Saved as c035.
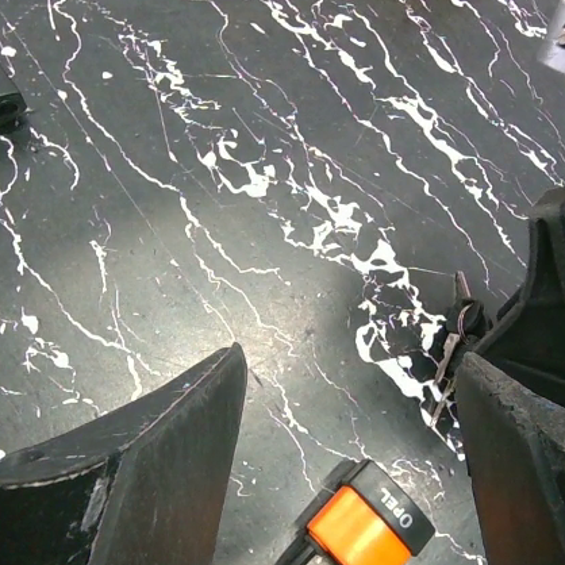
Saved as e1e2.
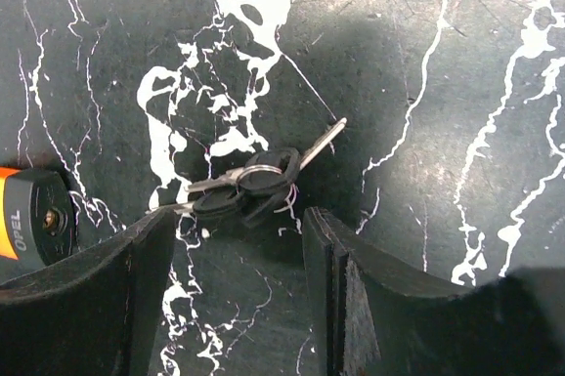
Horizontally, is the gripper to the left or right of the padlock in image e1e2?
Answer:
Right
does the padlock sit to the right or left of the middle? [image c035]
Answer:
Right
